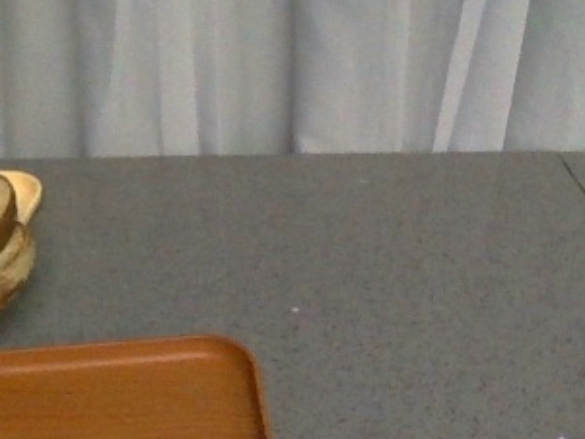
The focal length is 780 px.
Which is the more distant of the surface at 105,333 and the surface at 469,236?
surface at 469,236
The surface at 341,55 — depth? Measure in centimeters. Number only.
63.0
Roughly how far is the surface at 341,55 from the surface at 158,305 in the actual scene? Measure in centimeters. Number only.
26.0
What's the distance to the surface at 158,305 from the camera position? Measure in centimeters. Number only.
50.2
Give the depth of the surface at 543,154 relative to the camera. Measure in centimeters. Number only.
70.9
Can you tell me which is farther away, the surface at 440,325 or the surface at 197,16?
surface at 197,16
